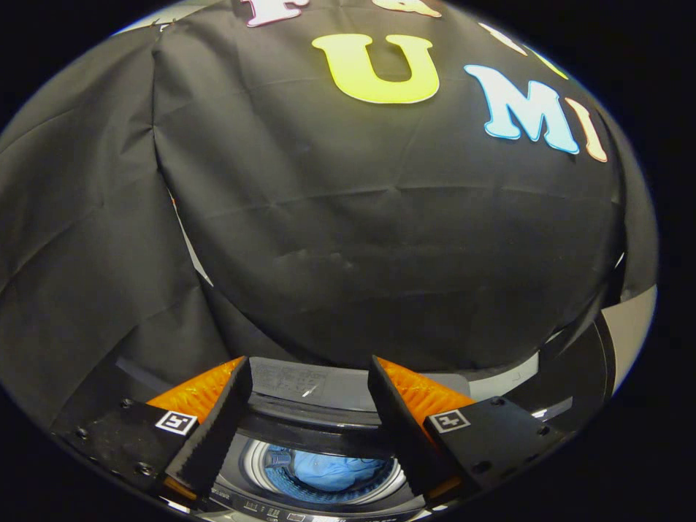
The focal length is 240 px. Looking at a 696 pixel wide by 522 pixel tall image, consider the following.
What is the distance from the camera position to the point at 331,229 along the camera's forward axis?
0.655m

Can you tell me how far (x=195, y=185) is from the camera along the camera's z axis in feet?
1.635

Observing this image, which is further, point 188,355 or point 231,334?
point 231,334

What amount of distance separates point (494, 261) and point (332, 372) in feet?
2.129

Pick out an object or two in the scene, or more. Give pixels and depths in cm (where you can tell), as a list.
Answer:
- washing machine (307, 502)
- lid (296, 382): 31.5 cm
- ribbed drum (278, 477)

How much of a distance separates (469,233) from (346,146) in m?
0.442

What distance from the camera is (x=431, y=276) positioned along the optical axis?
0.737m

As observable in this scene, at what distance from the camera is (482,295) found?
0.761 meters

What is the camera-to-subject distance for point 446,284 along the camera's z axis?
750 mm

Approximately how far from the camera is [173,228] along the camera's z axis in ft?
1.662

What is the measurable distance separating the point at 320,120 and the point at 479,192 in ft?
1.556

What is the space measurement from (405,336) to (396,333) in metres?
0.050

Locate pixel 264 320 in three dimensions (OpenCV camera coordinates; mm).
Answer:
(-299, 251, 807)

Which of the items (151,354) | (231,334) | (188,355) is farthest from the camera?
(231,334)

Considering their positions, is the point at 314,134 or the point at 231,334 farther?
the point at 231,334

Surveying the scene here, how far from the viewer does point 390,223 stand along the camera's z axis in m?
0.650

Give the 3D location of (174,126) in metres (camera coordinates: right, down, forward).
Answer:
(-0.424, -0.415, 0.398)

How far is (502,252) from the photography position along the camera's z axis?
2.183ft
